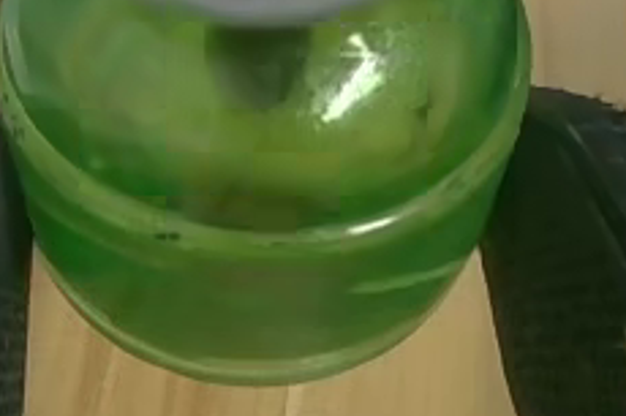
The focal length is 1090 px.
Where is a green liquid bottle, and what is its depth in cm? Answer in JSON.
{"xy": [259, 202], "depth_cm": 7.6}
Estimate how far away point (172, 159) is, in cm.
7.6
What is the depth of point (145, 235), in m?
0.08
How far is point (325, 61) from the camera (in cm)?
7.3
